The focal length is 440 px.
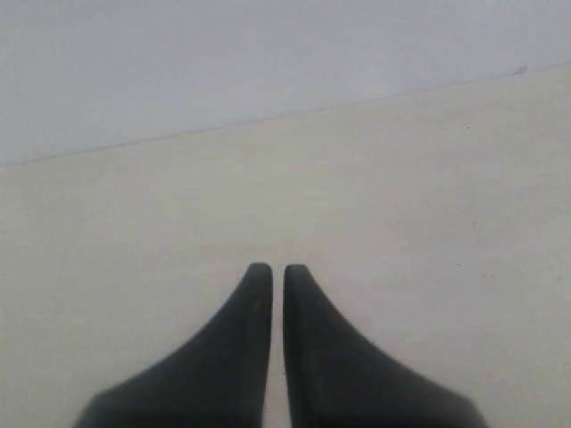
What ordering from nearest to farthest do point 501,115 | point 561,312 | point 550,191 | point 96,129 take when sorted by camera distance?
point 561,312, point 550,191, point 501,115, point 96,129

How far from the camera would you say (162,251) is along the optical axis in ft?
1.457

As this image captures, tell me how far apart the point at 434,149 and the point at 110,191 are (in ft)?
1.332

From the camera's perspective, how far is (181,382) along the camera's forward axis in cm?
6.0

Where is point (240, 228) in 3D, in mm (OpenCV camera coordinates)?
(-45, 36, 451)

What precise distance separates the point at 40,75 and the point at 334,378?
664 mm

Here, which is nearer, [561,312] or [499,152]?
[561,312]

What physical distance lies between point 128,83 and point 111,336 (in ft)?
1.251

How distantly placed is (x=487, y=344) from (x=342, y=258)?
13.3 centimetres

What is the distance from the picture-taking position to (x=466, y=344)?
0.982 ft

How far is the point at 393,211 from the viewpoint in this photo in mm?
432

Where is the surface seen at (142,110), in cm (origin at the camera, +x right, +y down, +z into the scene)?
(-20.7, -12.3, 64.4)

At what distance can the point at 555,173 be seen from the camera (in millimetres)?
442

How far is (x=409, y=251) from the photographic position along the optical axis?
0.382 m

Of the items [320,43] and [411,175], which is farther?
[320,43]

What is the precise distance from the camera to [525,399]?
0.864 feet

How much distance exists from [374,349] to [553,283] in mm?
317

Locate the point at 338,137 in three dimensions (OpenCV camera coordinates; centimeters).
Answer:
(7.3, -7.5, 58.3)

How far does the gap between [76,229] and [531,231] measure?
0.466 meters

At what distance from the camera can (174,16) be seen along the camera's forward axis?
22.34 inches

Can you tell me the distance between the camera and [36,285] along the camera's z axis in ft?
1.419

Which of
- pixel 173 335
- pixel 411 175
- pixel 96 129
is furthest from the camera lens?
pixel 96 129

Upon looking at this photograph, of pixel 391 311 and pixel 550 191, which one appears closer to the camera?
pixel 391 311
